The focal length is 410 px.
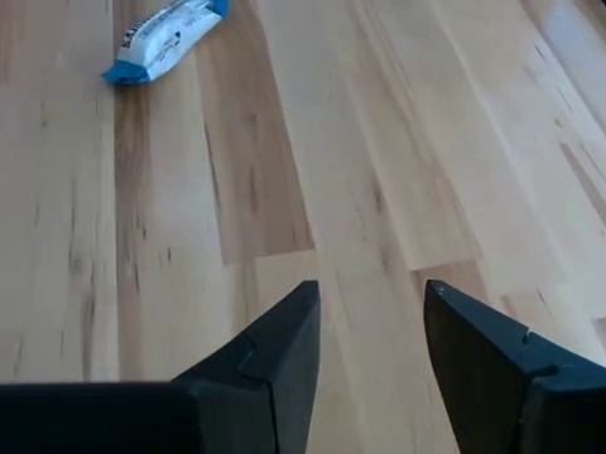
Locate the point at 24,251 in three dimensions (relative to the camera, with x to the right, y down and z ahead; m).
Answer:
(-0.116, 0.010, 0.182)

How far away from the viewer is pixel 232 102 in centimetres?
23.5

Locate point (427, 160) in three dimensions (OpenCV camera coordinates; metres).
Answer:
(0.073, -0.039, 0.235)

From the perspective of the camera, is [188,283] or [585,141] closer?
[188,283]

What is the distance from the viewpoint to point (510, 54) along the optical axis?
0.968 ft

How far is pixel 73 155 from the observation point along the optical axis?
0.21 metres

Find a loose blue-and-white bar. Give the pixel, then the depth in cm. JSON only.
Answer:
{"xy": [166, 37], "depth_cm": 22.2}

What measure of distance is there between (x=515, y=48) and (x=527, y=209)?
0.15 m

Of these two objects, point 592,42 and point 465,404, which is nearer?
point 465,404

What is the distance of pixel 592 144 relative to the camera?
0.26 metres

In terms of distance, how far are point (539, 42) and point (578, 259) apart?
0.19m

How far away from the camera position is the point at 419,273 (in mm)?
201

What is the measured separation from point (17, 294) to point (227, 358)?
0.15 meters

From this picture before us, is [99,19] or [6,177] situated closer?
[6,177]

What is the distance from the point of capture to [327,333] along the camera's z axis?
18.1 cm

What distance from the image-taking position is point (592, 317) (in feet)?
0.66

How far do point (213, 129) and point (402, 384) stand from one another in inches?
6.24

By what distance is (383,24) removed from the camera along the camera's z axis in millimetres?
288
